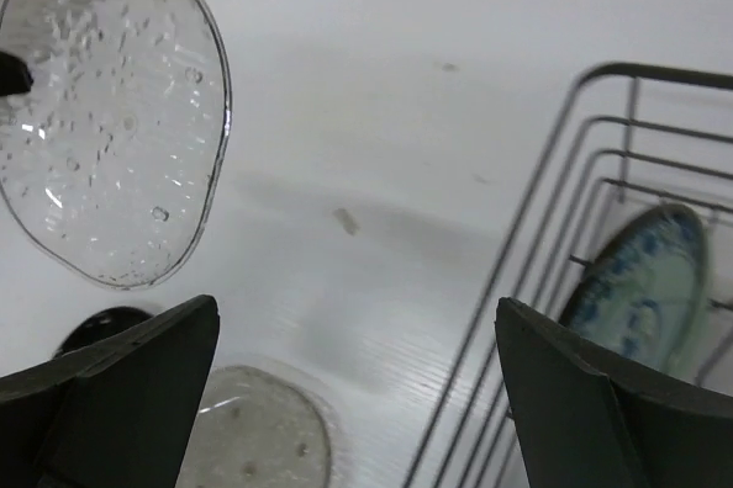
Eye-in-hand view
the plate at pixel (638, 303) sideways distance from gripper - right by 0.141 m
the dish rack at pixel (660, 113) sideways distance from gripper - right by 0.215 m
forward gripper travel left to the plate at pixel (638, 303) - 0.055 m
